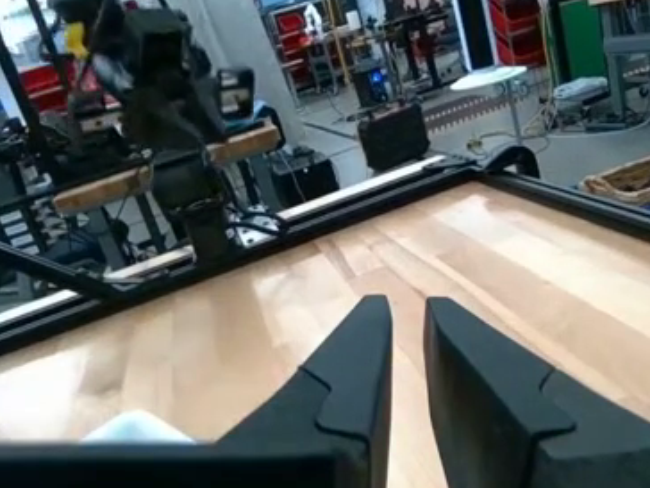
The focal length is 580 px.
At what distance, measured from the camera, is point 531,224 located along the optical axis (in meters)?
0.587

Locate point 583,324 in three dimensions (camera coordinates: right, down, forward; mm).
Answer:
(184, 57, 405)

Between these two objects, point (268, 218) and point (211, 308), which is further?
point (268, 218)

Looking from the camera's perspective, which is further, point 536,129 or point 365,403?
point 536,129

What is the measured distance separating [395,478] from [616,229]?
0.333 metres

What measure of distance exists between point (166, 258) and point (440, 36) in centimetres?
421.9

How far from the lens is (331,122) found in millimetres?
4335

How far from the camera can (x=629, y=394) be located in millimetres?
331

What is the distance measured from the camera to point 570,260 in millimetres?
493

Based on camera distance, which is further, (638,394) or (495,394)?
(638,394)

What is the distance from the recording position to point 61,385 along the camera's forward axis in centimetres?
55.6

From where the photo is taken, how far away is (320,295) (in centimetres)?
57.3

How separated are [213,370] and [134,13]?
1.045 ft

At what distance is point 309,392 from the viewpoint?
0.227 feet

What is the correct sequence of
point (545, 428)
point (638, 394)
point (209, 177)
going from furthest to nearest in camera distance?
point (209, 177), point (638, 394), point (545, 428)

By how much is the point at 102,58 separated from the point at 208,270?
28.2cm

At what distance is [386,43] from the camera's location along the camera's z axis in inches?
178.20

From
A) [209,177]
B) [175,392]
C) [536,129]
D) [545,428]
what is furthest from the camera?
[536,129]

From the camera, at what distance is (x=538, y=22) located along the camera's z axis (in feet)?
13.419

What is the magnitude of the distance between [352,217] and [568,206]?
27.4 cm

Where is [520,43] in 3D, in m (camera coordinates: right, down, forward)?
(1.452, -1.484, 4.196)

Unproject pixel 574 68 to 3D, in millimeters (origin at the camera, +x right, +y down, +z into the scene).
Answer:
(1769, -1242, 3998)

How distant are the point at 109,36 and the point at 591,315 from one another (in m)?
0.484
